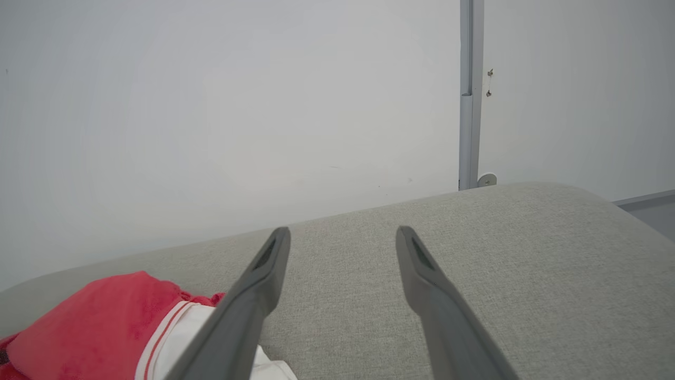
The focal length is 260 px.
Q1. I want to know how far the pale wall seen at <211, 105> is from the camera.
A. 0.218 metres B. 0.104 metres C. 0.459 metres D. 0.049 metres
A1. C. 0.459 metres

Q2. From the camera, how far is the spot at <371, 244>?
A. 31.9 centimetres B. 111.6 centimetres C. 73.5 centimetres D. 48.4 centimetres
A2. A. 31.9 centimetres

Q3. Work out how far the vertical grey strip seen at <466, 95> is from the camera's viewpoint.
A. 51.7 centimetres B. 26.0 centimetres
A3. A. 51.7 centimetres

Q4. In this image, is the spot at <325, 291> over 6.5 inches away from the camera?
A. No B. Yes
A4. B. Yes

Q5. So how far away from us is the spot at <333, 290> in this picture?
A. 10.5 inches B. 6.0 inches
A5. A. 10.5 inches

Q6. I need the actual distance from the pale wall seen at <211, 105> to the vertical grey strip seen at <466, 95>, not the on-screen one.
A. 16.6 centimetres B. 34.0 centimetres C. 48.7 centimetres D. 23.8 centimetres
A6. C. 48.7 centimetres

